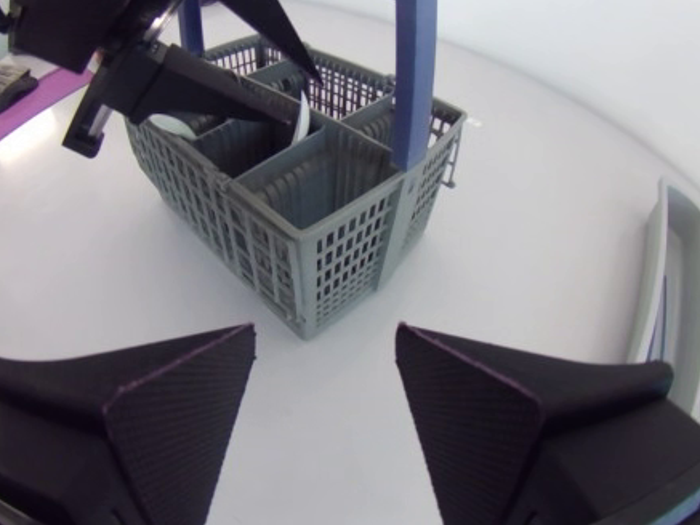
1. How far does point (x=514, y=84) lie from the point of view of this shot (millimetres)? Reply in plain English.
From the viewpoint of this photo, point (x=514, y=84) is 522 mm away.
2. Taking depth into account, what's the distance between point (x=514, y=84) and point (x=587, y=284) (millimetres)? Reply in plain English.
Taking depth into account, point (x=514, y=84) and point (x=587, y=284) are 404 mm apart.
3. Depth estimate for point (x=55, y=122), please. Give it in millimetres. Reply in plain English.
From the lens, point (x=55, y=122) is about 401 mm away.
4. what depth is point (x=462, y=511) at
Give it in millimetres. Reply in plain English.
Measured from the camera, point (x=462, y=511) is 75 mm away.
5. At what distance from the camera does point (x=470, y=154) appear (millimetres)? Reply in plain English.
Point (x=470, y=154) sits 382 mm from the camera.
